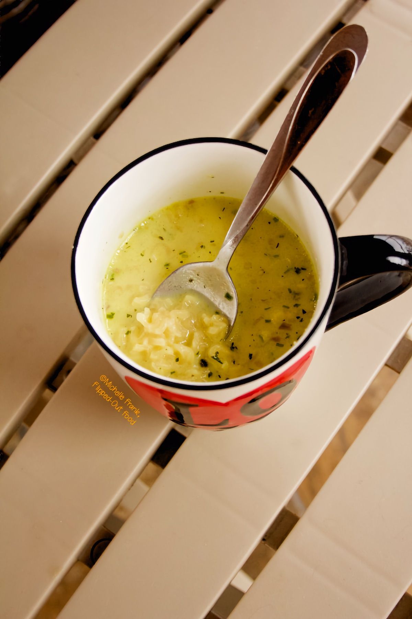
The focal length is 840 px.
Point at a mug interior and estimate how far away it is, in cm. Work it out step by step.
Pixel: (184, 185)
Opposite edges: (76, 235), (321, 202)
Apparent span = sqrt((321 - 76)^2 + (235 - 202)^2) = 247 px
True span: about 9.1 cm
Depth = focal length * true span / apparent span = 840 * 9.1 / 247 = 30.9 cm
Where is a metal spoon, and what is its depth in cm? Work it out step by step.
Pixel: (274, 166)
Opposite edges: (200, 292), (361, 27)
Apparent span = sqrt((361 - 200)^2 + (292 - 27)^2) = 310 px
True span: about 10.7 cm
Depth = focal length * true span / apparent span = 840 * 10.7 / 310 = 29.0 cm
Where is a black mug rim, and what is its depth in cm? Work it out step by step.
Pixel: (232, 380)
Opposite edges: (115, 174), (284, 364)
Apparent span = sqrt((284 - 115)^2 + (364 - 174)^2) = 254 px
True span: about 8.1 cm
Depth = focal length * true span / apparent span = 840 * 8.1 / 254 = 26.8 cm
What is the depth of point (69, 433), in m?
0.338
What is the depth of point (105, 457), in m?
0.335
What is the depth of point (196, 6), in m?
0.398
